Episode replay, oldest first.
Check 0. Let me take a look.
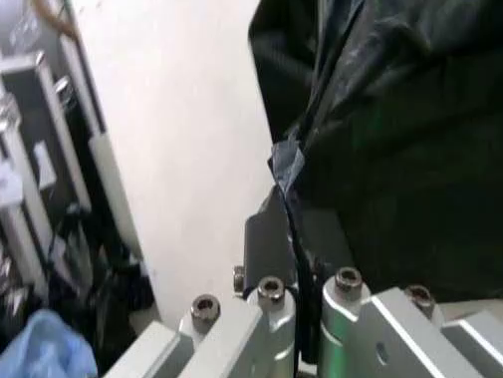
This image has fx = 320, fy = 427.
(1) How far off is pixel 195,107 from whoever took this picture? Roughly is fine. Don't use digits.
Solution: fifty centimetres
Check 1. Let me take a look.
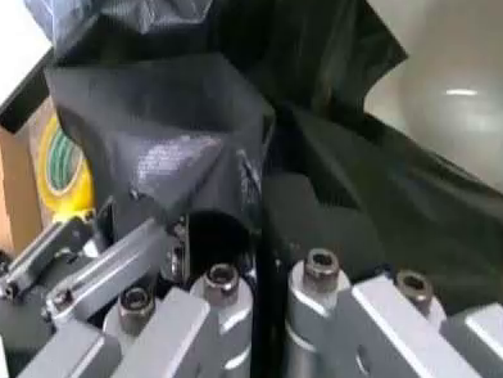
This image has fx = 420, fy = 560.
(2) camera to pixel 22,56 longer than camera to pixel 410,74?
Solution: yes
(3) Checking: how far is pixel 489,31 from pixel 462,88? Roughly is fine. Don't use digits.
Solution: four centimetres
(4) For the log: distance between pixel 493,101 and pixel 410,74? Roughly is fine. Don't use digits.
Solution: seven centimetres
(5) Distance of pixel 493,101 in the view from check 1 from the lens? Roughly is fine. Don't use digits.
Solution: thirty-eight centimetres
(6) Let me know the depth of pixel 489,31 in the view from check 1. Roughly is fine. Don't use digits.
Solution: thirty-nine centimetres
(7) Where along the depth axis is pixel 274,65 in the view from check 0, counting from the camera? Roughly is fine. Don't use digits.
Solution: thirty-six centimetres
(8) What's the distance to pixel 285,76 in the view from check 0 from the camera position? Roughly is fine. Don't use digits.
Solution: thirty-six centimetres
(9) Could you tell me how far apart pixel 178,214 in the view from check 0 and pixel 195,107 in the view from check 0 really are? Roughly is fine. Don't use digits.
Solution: seventeen centimetres
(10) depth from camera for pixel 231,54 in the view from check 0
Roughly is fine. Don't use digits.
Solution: forty-four centimetres
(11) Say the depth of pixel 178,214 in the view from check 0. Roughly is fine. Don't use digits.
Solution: sixty centimetres
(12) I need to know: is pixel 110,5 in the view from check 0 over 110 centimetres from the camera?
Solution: no
